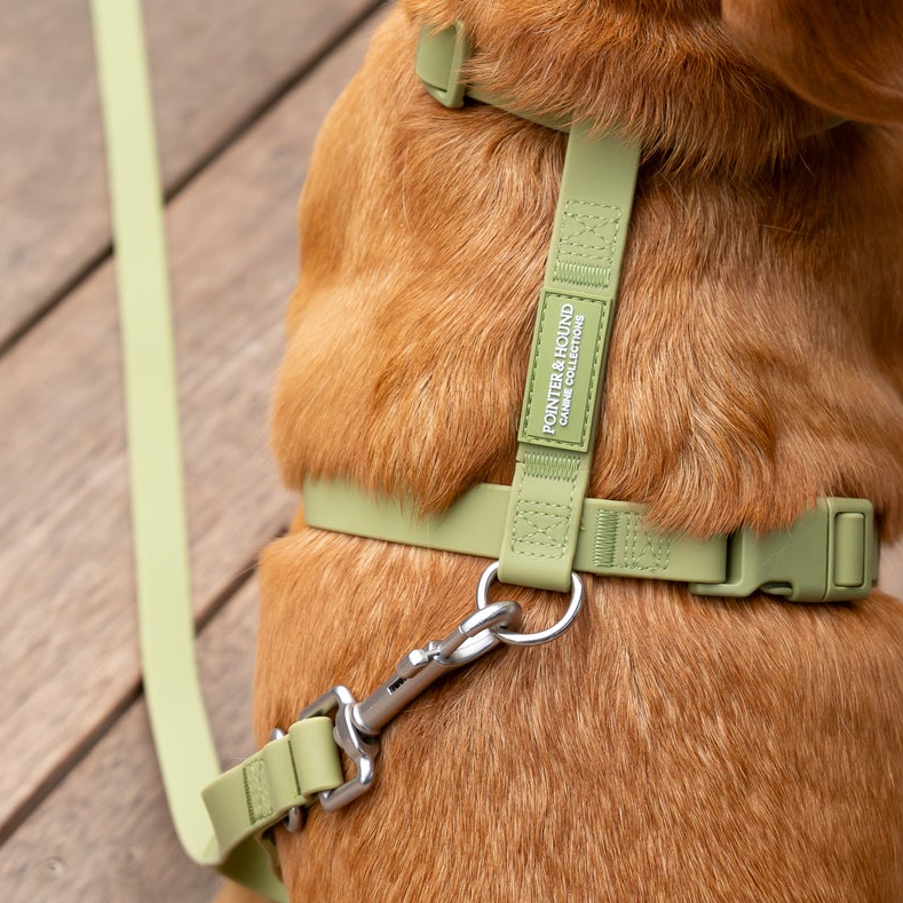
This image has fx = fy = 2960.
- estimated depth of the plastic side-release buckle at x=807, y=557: 0.87m
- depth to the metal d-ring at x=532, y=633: 0.84m
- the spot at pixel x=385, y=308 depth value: 0.89m
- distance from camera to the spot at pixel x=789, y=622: 0.87m
